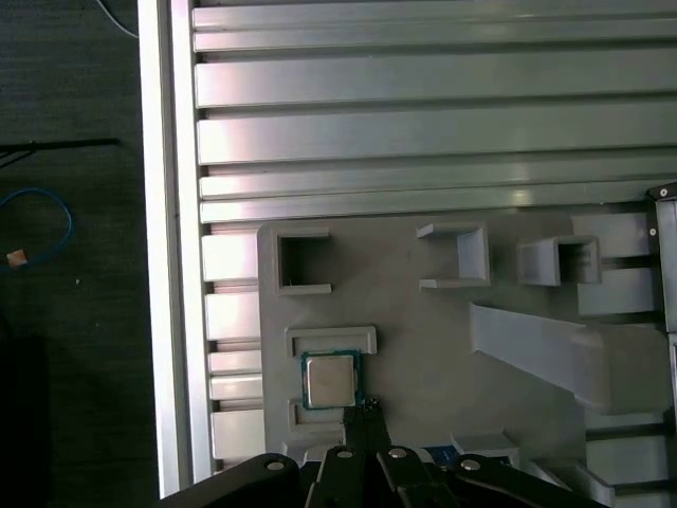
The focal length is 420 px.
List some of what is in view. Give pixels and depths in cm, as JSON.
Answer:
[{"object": "cpu", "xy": [329, 379], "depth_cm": 26.6}]

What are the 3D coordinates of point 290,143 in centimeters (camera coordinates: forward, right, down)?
(29.1, -3.4, -8.1)

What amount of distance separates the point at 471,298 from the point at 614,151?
0.503ft

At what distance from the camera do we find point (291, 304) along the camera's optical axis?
28.0 centimetres

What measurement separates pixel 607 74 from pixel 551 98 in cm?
4.6

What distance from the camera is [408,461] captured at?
0.348 ft

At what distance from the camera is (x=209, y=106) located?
0.290 meters

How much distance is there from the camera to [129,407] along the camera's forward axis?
3.613 ft

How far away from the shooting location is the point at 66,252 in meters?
1.117

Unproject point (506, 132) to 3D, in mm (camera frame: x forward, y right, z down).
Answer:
(297, 120, -90)

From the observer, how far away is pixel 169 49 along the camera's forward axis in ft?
0.963

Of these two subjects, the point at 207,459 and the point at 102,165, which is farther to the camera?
the point at 102,165

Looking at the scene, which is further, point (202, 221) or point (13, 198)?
point (13, 198)

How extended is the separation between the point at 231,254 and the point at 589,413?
275 mm

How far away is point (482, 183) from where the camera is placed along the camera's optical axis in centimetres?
29.6

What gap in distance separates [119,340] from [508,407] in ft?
3.574

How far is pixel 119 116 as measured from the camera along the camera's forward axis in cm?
113.7
